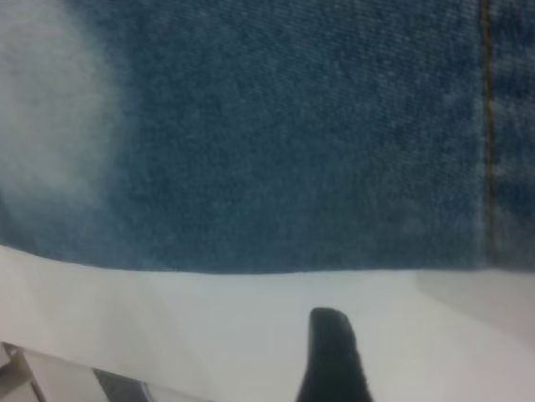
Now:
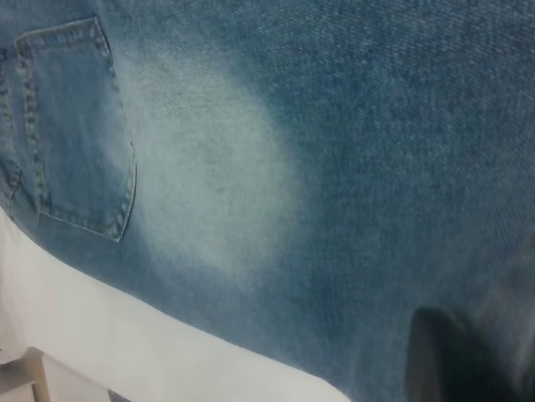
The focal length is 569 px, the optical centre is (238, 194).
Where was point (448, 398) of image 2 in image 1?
on the gripper
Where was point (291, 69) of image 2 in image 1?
out of view
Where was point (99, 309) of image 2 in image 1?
[4, 279]
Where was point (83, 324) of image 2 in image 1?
out of view
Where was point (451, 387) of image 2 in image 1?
on the gripper
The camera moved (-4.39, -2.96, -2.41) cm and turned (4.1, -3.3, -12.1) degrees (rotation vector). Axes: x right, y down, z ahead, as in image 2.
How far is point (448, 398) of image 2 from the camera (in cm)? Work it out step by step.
Match in image 1: it moves with the camera, so can't triangulate
Depth ≈ 8.9 cm
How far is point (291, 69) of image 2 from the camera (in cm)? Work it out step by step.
Match in image 1: out of view, so can't triangulate
Depth ≈ 21.8 cm
